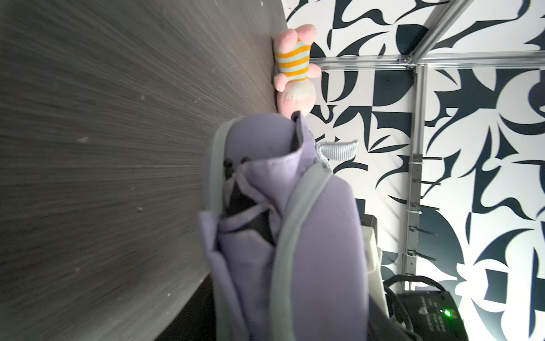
### What's the distance to the spot at (158, 323) from the camera position in inches? Just the number.
6.1

### What's the distance to the spot at (492, 126) from the camera position in inches? Just the number.
24.8

### What's the distance to the spot at (86, 62) from the camera position in inches? Just the number.
3.7

### What's the distance to the spot at (116, 254) from the camera position in inches? Just the number.
4.6

### What's the distance to the spot at (489, 12) from the camera position in inches? Just the number.
19.0

### What's the distance to the spot at (479, 237) from the camera position in inches? Just the number.
24.5

### what depth is the spot at (86, 149) at
[inches] Just the number.
3.8

